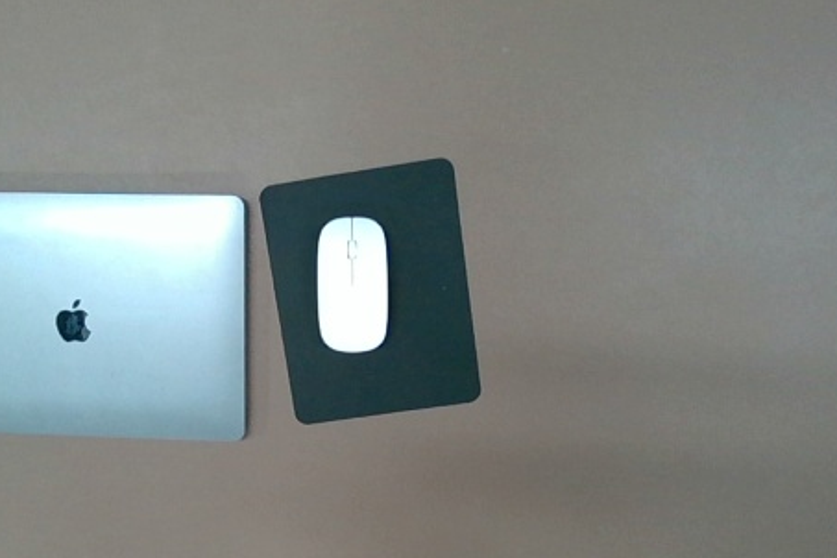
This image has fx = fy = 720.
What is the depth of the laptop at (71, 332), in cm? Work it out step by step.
Real size: about 20.9 cm
Endpoints: (71, 194), (71, 433)
Size in pixels = 433 - 194 = 239 px
Depth = focal length * real size / size in pixels = 720 * 20.9 / 239 = 63.0 cm
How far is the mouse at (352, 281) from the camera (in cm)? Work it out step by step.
Real size: about 11.2 cm
Endpoints: (350, 216), (355, 351)
Size in pixels = sqrt((355 - 350)^2 + (351 - 216)^2) = 135 px
Depth = focal length * real size / size in pixels = 720 * 11.2 / 135 = 59.7 cm
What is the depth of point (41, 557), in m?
0.67
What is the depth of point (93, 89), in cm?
59.7
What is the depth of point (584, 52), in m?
0.58
